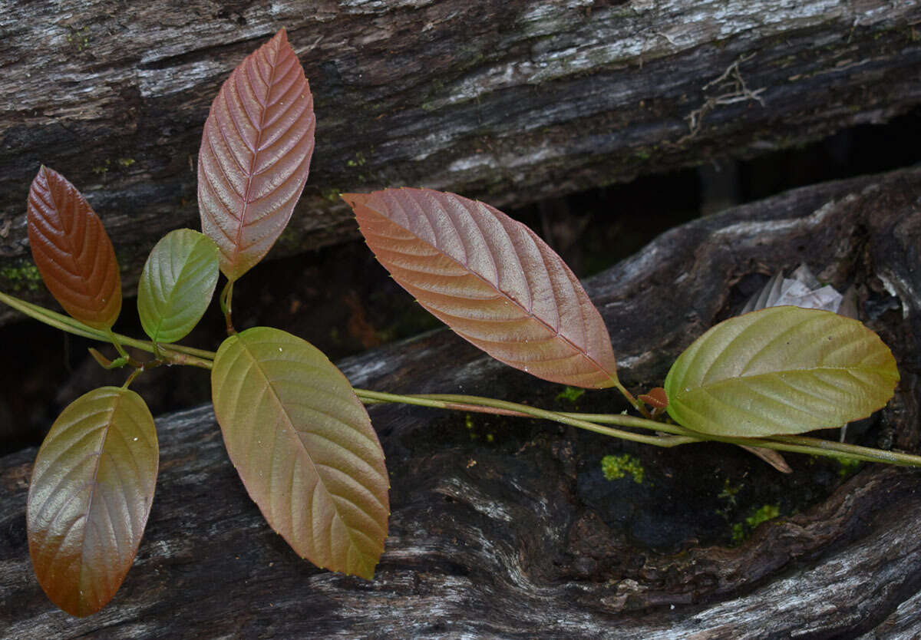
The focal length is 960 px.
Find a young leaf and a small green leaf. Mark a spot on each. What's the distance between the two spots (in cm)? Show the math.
Young leaf: pixel (488, 282), depth ≈ 26.8 cm
Small green leaf: pixel (303, 448), depth ≈ 25.2 cm
Offset in the image plane ≈ 6.6 cm
Depth offset = 26.8 - 25.2 = 1.6 cm
Total distance = √(offset in the image plane² + depth offset²) = √(6.6² + 1.6²) = 6.8 cm
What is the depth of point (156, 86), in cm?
29.3
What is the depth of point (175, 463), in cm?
29.5
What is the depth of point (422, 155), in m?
0.33
